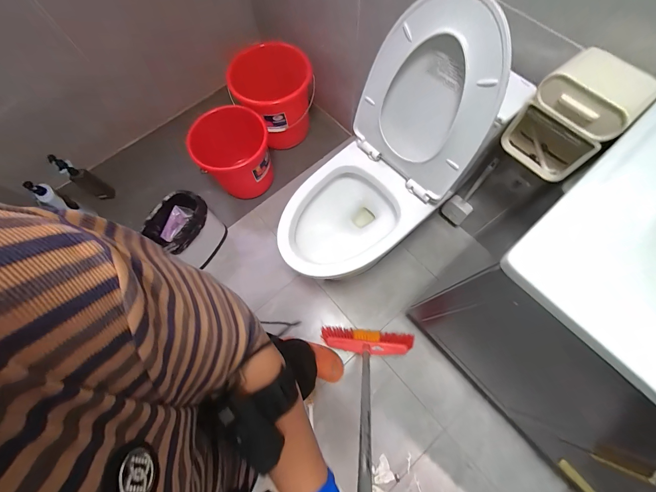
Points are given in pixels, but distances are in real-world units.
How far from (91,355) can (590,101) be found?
79.8 cm

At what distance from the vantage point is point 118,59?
1.129m

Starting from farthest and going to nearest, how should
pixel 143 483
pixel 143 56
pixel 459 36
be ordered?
1. pixel 143 56
2. pixel 459 36
3. pixel 143 483

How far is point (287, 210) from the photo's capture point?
90.8 cm

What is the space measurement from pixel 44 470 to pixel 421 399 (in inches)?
46.45

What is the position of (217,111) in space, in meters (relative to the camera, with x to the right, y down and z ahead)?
(-0.460, -0.561, 1.181)

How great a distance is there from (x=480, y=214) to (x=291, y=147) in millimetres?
946

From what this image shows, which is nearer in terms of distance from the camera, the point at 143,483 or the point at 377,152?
the point at 143,483

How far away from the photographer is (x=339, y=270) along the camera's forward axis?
2.794 ft

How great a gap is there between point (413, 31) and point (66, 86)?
1.243m

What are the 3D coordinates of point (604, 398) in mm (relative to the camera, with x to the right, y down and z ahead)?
(731, 405, 755)

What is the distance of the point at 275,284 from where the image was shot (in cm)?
121.4

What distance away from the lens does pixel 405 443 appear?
1.030 m

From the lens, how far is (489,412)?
1042mm

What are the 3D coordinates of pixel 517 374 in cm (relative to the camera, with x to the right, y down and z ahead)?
(60.5, 41.1, 91.0)

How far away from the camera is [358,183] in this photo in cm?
106.0

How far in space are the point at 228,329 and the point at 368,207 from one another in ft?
2.986

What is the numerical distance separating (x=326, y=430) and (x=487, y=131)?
109.3 centimetres

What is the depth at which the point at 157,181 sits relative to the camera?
160.4cm

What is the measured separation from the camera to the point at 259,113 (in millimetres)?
1194

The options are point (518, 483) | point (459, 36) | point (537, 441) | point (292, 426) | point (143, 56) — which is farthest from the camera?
point (143, 56)

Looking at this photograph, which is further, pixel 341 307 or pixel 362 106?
pixel 341 307

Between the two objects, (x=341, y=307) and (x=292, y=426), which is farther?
(x=341, y=307)
